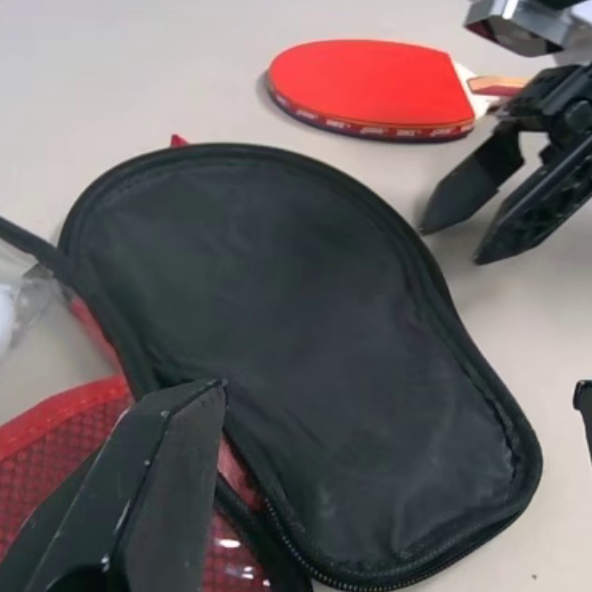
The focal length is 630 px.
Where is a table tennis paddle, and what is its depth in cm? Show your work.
Pixel: (361, 88)
Opposite edges: (267, 75), (490, 103)
Span in the image = √((490 - 267)² + (103 - 75)²) = 225 px
Real span ≈ 15.8 cm
Depth = focal length · real span / span in the image = 630 · 15.8 / 225 = 44.2 cm
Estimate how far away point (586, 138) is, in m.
0.283
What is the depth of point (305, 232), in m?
0.309
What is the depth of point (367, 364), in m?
0.260
